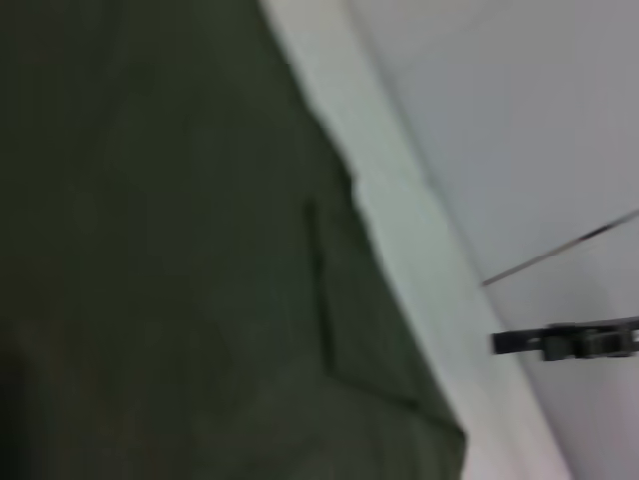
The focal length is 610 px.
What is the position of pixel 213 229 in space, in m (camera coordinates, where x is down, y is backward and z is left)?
(-0.009, -0.402, 0.066)

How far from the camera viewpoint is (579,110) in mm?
889

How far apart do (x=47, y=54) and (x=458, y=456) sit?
18.20 inches

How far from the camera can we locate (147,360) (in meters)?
0.306

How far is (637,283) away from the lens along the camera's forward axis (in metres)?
0.837

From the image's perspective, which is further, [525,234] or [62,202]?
[525,234]

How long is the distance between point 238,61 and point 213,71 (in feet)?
0.175

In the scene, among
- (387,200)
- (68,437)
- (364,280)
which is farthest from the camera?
(387,200)

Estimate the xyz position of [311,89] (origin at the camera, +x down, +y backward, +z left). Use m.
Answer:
(-0.172, -0.681, 0.002)

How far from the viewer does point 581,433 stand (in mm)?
855

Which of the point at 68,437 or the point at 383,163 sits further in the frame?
the point at 383,163

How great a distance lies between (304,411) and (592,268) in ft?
2.041

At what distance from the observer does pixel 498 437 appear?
0.663m

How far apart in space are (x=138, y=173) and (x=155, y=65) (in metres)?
0.112

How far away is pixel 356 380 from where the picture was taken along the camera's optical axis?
0.466m

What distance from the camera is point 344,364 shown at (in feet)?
1.515

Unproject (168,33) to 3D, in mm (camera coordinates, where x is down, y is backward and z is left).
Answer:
(-162, -475, 112)

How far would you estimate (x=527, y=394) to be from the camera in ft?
2.715

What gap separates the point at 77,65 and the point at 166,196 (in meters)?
0.093

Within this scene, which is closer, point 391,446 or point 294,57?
point 391,446

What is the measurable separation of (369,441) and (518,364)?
1.592ft

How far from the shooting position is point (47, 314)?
0.270 meters

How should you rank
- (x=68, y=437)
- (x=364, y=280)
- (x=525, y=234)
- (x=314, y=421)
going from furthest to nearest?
(x=525, y=234)
(x=364, y=280)
(x=314, y=421)
(x=68, y=437)
